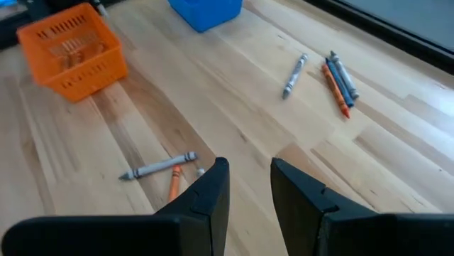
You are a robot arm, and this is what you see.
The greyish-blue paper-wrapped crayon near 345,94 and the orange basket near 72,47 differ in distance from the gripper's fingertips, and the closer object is the greyish-blue paper-wrapped crayon.
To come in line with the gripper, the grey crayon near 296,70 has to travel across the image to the left.
